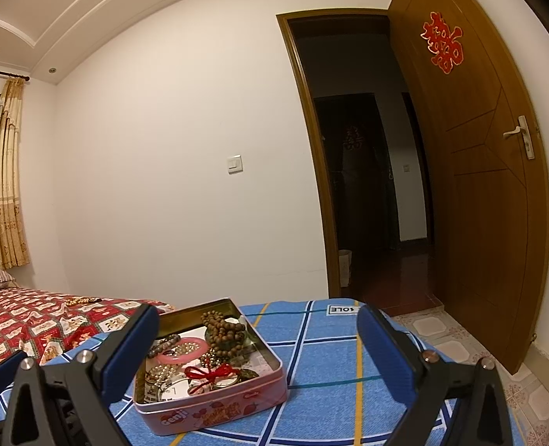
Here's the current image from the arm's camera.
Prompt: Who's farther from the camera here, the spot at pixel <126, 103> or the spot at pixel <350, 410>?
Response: The spot at pixel <126, 103> is the more distant one.

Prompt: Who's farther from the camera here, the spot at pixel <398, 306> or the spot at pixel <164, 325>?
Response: The spot at pixel <398, 306> is the more distant one.

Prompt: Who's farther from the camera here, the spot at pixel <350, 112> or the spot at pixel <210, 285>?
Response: The spot at pixel <350, 112> is the more distant one.

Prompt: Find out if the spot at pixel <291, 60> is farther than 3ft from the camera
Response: yes

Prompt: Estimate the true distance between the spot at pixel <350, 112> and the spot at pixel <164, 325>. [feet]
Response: Somewhere around 9.9ft.

